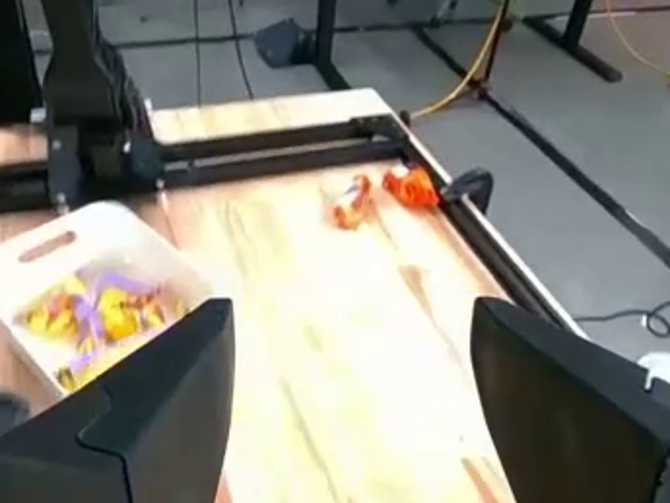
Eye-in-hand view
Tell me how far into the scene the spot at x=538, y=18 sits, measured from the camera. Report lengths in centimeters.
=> It's about 357.6 cm away.
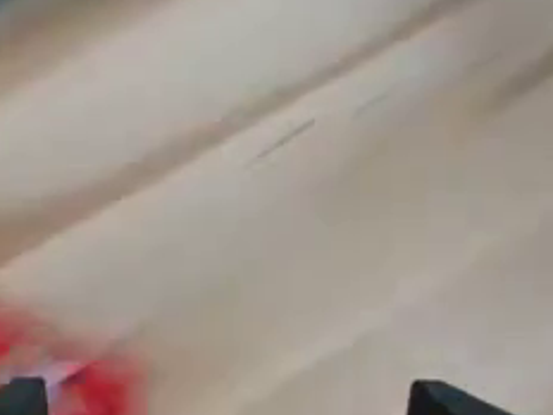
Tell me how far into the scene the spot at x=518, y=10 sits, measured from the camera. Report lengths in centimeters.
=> It's about 34.3 cm away.
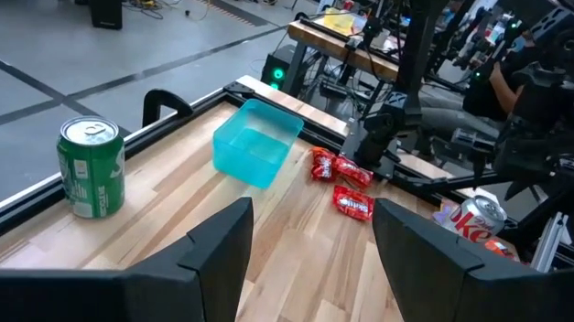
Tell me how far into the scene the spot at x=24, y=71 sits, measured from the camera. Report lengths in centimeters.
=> It's about 200.4 cm away.
